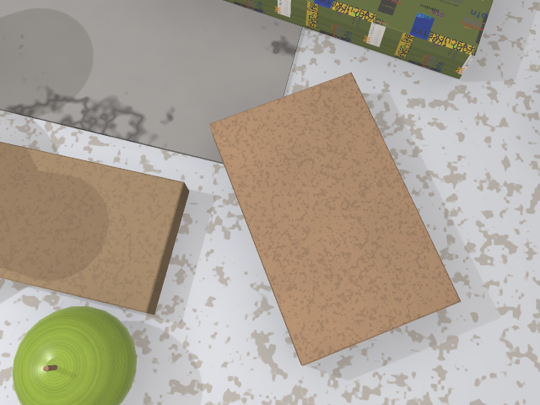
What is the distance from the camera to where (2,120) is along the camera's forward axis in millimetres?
350

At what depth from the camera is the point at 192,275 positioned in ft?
1.051

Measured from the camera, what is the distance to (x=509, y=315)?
31.1cm

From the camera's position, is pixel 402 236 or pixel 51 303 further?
pixel 51 303

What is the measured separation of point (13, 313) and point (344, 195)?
211 millimetres

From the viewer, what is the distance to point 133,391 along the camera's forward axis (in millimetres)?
303

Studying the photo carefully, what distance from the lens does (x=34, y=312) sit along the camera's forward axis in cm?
31.6

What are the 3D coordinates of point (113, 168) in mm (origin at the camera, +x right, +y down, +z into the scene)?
(-95, -21, 317)

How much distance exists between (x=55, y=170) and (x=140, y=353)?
0.121 metres

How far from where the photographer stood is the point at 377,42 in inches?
13.55

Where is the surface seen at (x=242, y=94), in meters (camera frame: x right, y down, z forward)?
(-0.018, -0.072, 0.348)

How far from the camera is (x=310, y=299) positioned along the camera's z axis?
0.287m

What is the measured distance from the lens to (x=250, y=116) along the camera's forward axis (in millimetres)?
316

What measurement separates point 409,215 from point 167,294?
15.1 cm

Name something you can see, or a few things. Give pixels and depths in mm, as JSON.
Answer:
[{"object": "box", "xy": [331, 218], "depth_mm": 298}]

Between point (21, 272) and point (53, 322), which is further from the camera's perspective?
point (21, 272)

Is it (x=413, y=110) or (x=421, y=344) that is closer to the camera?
(x=421, y=344)

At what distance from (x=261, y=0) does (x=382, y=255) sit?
0.613 feet
